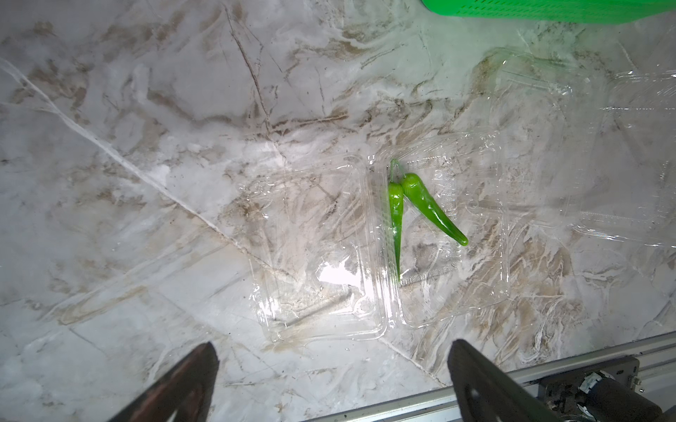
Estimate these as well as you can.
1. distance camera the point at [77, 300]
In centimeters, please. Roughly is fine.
Maybe 22 cm.
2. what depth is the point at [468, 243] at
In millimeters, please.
Approximately 298 mm.
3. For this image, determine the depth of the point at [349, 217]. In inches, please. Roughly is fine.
Its depth is about 10 in.
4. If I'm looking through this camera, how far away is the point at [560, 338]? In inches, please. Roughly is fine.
Close to 14 in.
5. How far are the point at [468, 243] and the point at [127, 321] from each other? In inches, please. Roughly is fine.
Roughly 15 in in a straight line.
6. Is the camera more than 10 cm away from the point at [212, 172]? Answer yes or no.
yes
